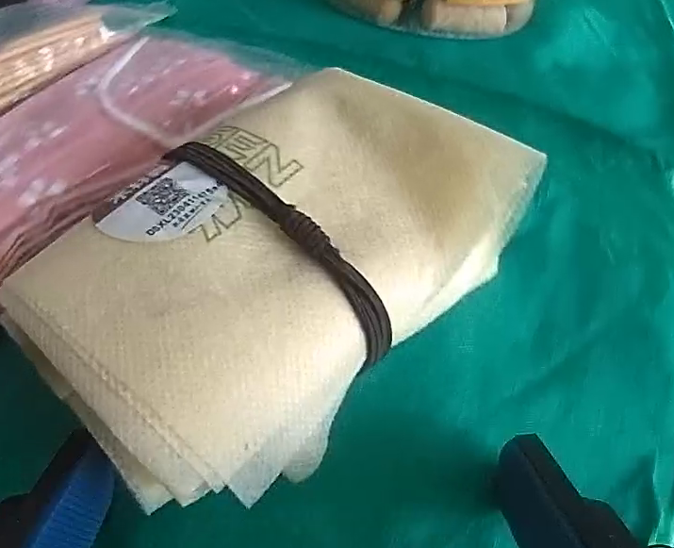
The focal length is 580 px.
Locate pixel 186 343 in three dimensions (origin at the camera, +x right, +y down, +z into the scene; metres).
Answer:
(-0.025, 0.012, 0.096)

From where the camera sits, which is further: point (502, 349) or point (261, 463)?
point (502, 349)

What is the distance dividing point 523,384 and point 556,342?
16 mm

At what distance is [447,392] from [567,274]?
0.053 m

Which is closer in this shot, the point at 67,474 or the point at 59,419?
the point at 67,474

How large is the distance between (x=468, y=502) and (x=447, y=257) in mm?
52

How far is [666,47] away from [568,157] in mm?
142

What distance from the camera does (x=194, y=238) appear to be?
0.109 meters

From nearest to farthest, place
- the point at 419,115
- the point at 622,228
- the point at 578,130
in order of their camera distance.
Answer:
the point at 419,115 < the point at 622,228 < the point at 578,130

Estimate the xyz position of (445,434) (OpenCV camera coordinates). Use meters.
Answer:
(0.024, 0.035, 0.124)

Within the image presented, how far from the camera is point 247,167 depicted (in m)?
0.121

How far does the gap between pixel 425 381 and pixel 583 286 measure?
5.6 cm

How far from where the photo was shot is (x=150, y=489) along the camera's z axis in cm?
9.0

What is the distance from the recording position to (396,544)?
0.108 m

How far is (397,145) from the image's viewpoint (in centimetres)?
13.1

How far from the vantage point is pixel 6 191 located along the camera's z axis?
0.428 feet

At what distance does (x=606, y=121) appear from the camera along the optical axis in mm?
203

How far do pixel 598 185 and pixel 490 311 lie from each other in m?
0.070

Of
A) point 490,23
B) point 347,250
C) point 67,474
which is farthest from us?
point 490,23

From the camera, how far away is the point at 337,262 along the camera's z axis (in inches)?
4.34

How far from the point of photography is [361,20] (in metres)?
0.236

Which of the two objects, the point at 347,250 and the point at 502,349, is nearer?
the point at 347,250

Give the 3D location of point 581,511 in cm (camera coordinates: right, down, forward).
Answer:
(4.1, 3.9, 8.5)
